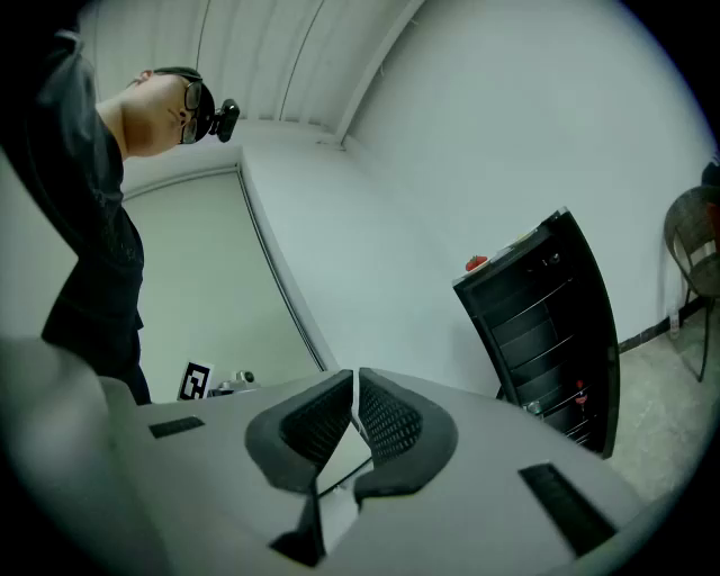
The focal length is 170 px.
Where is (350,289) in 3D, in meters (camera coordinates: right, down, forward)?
(-0.044, 0.013, 0.795)

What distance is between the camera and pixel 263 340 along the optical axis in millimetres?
670

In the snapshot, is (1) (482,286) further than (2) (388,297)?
No

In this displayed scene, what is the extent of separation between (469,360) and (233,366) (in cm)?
133.8

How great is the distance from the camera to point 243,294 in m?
0.706

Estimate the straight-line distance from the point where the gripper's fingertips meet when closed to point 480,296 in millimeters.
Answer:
494

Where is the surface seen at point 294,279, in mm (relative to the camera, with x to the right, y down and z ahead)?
(-277, -31, 689)

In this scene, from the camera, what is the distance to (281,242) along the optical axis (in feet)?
2.405

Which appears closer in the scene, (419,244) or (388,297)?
(388,297)

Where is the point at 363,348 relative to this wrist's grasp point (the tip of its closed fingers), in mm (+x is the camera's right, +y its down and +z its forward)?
(24, 209, 596)

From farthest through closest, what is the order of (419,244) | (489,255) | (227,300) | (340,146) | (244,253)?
1. (340,146)
2. (419,244)
3. (489,255)
4. (244,253)
5. (227,300)

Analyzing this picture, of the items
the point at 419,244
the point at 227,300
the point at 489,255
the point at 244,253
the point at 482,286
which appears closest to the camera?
the point at 482,286

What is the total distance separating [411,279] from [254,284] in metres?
0.875

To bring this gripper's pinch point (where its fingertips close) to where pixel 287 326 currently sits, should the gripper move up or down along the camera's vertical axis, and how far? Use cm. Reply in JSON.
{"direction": "down", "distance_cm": 13.2}

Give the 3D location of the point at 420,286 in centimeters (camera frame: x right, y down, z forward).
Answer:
(38.2, -0.4, 104.1)

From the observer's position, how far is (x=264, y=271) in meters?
0.799

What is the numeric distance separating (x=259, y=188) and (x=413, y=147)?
43.17 inches

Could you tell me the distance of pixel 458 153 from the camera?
83.1 centimetres

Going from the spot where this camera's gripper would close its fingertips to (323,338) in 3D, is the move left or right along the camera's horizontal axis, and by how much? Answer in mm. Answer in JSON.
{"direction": "left", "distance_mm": 137}

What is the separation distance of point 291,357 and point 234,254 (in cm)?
59.3

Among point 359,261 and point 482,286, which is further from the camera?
point 359,261

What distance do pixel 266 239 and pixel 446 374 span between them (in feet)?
4.084

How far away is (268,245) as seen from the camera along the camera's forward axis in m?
0.826

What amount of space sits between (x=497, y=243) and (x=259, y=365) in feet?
4.680

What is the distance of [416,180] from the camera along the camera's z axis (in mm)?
1110

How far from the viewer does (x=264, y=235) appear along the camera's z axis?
0.830 meters

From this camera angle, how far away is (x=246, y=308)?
27.16 inches
